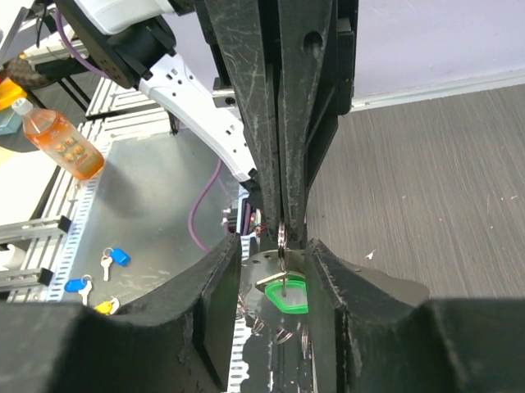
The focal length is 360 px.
<question>Could a parallel gripper set to 10 cm close around the orange bottle at (52, 133)? Reply YES or NO.</question>
<answer>YES</answer>
